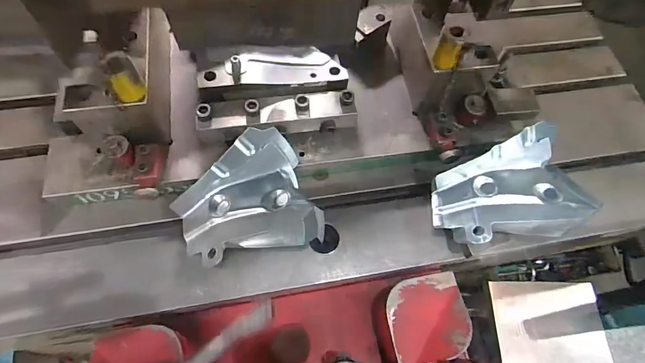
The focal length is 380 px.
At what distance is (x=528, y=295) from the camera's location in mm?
811

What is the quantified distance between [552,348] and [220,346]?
67.7 cm

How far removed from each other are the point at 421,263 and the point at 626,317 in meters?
0.51

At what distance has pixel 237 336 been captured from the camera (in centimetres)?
44.5

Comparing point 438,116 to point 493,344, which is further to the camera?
point 493,344

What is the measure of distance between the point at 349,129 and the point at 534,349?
58.7 cm

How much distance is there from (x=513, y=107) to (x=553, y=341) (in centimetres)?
47.9

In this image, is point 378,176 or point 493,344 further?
point 493,344

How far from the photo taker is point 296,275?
58.3 centimetres

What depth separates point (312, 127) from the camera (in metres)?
0.63

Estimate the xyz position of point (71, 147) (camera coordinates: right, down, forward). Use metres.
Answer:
(-0.395, -0.054, 0.595)

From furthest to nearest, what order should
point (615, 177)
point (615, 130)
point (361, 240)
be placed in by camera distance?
1. point (615, 130)
2. point (615, 177)
3. point (361, 240)

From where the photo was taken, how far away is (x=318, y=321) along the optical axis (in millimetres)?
591

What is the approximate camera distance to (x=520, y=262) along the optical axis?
89.5cm

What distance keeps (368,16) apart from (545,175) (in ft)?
1.36

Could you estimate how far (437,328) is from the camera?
0.55 meters

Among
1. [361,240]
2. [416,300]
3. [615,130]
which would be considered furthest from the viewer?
[615,130]

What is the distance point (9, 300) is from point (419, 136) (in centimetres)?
72.4

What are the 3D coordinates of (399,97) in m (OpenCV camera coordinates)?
(0.141, -0.152, 0.686)

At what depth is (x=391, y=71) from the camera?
69.9cm

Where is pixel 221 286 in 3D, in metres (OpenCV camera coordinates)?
(-0.155, 0.162, 0.582)

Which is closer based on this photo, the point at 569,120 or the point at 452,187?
the point at 452,187

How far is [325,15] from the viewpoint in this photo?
19.16 inches
